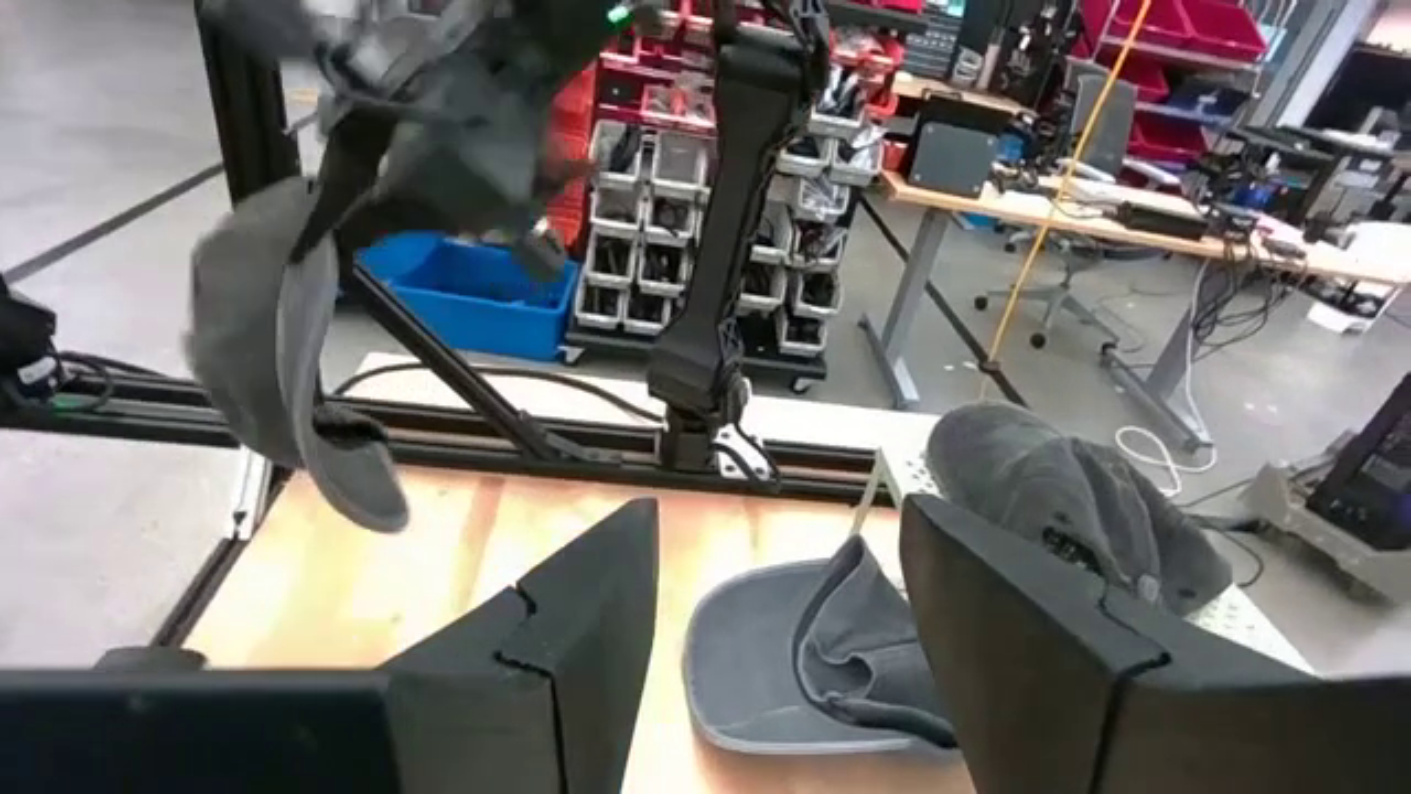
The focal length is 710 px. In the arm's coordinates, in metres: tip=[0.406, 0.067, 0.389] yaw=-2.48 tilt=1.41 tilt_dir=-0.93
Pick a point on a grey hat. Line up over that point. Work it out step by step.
Grey hat: pixel (1050, 484)
Going straight down, the gripper lands: below the image
Gap right in the image ~ 0.230 m
Gap up in the image ~ 0.276 m
Image right, in the arm's axes = (cos(yaw), sin(yaw)) = (cos(-2.48), sin(-2.48)) = (-0.789, -0.614)
Image up, in the arm's axes = (-sin(yaw), cos(yaw)) = (0.614, -0.789)
Move = gap right * image right + gap up * image up = 0.230 * (-0.789, -0.614) + 0.276 * (0.614, -0.789) = (-0.012, -0.359) m
Goal = tip + move = (0.406, 0.067) + (-0.012, -0.359) = (0.394, -0.292) m
Distance to move = sqrt((-0.012)**2 + (-0.359)**2) = 0.359 m
Lined up to begin with (within 0.02 m)? 0.359 >= 0.02, so no
